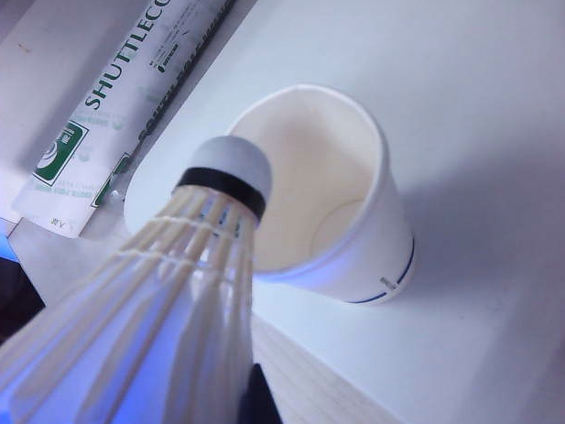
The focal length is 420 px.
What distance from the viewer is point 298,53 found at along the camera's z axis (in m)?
0.303

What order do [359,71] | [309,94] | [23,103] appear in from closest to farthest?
1. [309,94]
2. [359,71]
3. [23,103]

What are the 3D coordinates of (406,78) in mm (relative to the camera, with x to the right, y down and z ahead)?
(74, -80, 248)

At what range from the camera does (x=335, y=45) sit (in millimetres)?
288

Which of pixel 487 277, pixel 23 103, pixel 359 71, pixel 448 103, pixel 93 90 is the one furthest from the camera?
pixel 23 103

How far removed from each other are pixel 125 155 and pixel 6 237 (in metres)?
0.216

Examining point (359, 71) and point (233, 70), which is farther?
point (233, 70)

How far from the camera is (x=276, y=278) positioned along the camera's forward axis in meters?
0.131

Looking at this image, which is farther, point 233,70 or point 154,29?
point 154,29

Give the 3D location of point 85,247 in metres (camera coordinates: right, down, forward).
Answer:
(-0.201, 0.036, 0.431)

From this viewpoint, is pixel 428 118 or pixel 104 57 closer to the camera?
pixel 428 118

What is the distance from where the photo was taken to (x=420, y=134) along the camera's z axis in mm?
228

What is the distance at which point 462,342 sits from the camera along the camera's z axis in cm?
17.8

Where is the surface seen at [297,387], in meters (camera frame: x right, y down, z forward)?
(0.009, 0.111, 0.265)

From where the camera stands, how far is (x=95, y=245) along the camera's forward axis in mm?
423

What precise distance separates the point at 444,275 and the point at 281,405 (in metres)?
0.140

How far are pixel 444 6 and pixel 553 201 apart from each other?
0.144m

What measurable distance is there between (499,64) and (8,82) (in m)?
0.471

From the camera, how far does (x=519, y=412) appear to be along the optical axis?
0.522 ft

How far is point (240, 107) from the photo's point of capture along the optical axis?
1.018 ft

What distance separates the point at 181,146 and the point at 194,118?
0.99 inches

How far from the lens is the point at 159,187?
12.54 inches

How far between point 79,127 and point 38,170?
0.182 feet
